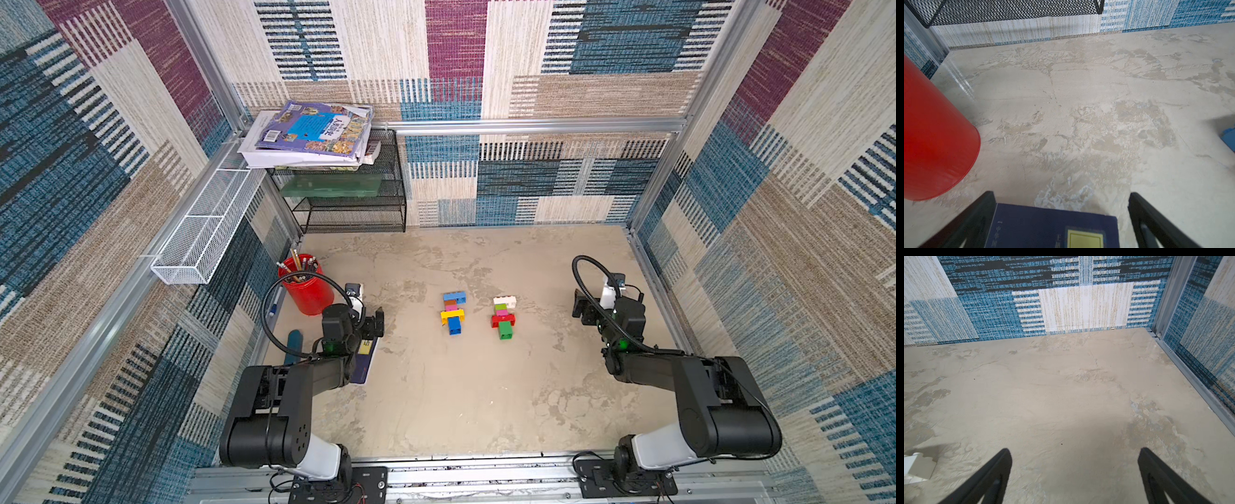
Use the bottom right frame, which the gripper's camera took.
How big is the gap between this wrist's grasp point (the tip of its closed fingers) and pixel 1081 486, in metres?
0.099

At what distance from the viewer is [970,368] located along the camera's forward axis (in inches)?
13.39

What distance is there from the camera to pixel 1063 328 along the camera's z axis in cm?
43.0

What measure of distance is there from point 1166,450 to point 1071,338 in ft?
1.004

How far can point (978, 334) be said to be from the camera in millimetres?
438

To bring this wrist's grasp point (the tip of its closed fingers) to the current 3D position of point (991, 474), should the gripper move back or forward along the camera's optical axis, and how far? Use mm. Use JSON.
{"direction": "back", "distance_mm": 18}

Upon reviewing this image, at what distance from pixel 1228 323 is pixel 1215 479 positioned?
9.96 inches

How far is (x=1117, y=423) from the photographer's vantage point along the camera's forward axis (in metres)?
0.215

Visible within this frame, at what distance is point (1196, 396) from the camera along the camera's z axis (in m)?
0.233

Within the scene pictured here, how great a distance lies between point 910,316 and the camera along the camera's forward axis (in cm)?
40.3

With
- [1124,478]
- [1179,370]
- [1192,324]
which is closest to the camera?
[1124,478]

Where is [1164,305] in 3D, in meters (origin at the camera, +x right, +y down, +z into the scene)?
(0.259, -0.188, 0.367)

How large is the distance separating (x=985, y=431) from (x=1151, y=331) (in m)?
0.475

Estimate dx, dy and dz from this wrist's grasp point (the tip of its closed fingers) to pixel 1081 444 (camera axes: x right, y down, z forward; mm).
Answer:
(13, 36, 104)

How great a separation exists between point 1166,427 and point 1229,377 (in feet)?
0.582

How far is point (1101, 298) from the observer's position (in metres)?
0.377

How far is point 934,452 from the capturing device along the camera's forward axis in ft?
0.695

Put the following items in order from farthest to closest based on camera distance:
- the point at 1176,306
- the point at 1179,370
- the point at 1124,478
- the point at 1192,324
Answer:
the point at 1176,306 → the point at 1192,324 → the point at 1179,370 → the point at 1124,478

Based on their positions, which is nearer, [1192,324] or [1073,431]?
[1073,431]

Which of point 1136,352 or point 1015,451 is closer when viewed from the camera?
point 1015,451

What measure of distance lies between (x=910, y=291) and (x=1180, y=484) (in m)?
0.595

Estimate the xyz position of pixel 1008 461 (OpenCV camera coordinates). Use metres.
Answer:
(-0.041, 0.051, 0.097)

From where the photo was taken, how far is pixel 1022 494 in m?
0.167

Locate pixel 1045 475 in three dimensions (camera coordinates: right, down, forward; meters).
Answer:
(-0.029, 0.112, 0.178)

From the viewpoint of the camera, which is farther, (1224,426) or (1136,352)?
(1136,352)

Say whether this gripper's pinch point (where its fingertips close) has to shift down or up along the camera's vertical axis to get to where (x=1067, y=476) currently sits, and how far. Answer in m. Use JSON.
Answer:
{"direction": "down", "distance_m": 0.062}

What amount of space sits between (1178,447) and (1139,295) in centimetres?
35.6
